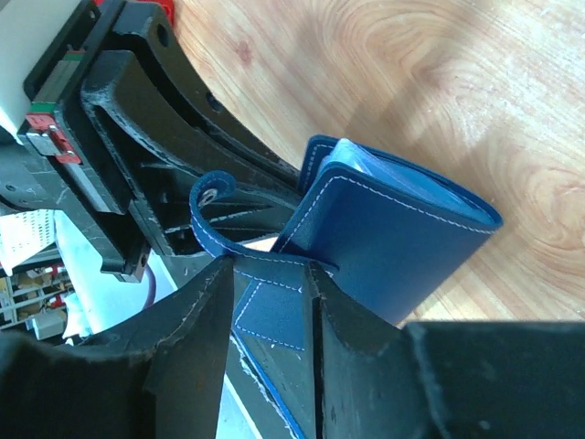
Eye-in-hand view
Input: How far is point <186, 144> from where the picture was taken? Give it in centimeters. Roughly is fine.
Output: 14 cm
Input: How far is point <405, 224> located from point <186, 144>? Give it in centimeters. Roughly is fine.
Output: 8 cm
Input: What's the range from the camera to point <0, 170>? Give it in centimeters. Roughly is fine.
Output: 14 cm
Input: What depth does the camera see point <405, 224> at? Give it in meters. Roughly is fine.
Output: 0.13 m
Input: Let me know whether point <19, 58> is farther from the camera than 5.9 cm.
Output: yes
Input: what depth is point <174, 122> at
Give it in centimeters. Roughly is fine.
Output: 14 cm
